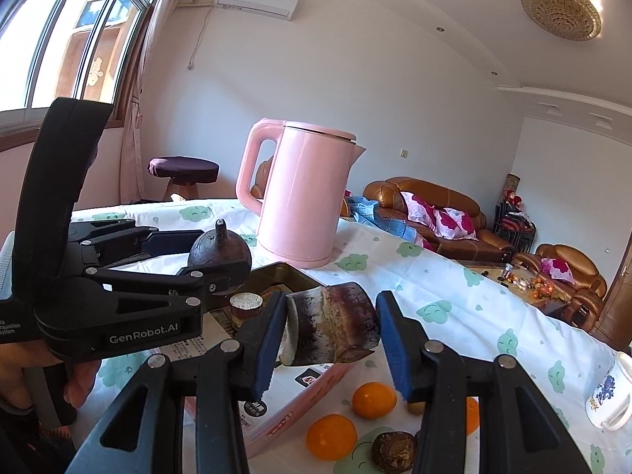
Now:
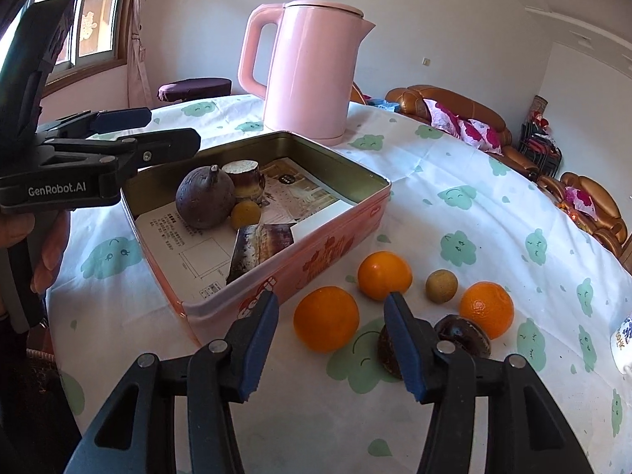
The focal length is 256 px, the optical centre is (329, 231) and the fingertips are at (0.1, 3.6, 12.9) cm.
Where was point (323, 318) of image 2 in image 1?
[332, 439]
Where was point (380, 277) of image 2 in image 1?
[371, 403]
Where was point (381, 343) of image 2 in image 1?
[374, 451]
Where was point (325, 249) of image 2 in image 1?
[327, 384]
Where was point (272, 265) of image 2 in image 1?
[290, 405]
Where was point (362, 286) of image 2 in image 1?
[356, 409]
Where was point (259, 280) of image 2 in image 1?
[281, 416]
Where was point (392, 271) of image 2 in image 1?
[380, 397]
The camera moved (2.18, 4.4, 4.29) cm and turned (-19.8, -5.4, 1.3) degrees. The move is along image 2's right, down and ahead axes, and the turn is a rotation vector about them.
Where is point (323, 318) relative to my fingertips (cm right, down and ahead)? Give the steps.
In image 1: (332, 439)
Lens distortion: noticeable, but triangulation still works here
With the camera's turn undone = (332, 439) rotated by (19.8, 5.4, -1.3) degrees = (357, 321)
Parallax in x = 357 - 323 = 34 px
Pixels from centre = 357 - 329 = 28 px
Depth = (focal length × move right - pixels from centre × move ahead) / parallax = (256 × 2.18 - 28 × 4.29) / 34 = (558.08 - 120.12) / 34 = 437.96 / 34 = 12.9 cm
Right of the camera ≈ -0.3 cm
Down from the camera ≈ 4.6 cm
From the fingertips = (right, down, depth) - fingertips = (-0.3, 4.6, 12.9) - (0.1, 3.6, 12.9) = (-0.4, 1.0, 0.0) cm
Between the fingers? yes
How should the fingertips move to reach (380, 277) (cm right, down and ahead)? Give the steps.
In image 1: (371, 403)
Lens distortion: too large to triangulate
Depth ≈ 16.4 cm
Right of the camera ≈ 3.3 cm
Down from the camera ≈ 3.1 cm
From the fingertips = (right, down, depth) - fingertips = (3.3, 3.1, 16.4) - (0.1, 3.6, 12.9) = (3.2, -0.5, 3.5) cm
Between the fingers? no
